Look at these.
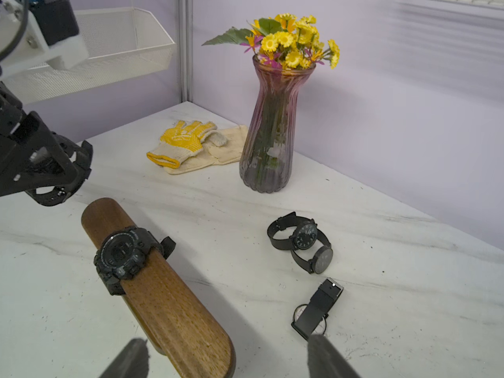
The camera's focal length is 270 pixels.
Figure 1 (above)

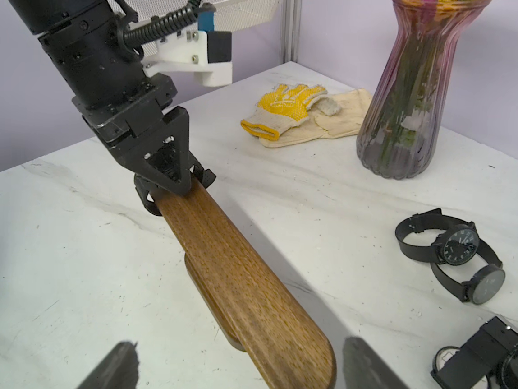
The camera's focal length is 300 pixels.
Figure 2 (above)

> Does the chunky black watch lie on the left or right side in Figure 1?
left
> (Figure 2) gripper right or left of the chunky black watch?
left
